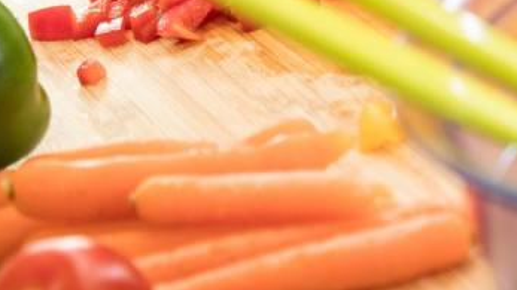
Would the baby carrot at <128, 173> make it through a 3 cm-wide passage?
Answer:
Yes.
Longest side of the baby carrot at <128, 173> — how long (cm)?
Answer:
11.0
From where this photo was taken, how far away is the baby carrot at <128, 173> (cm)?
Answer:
85.0
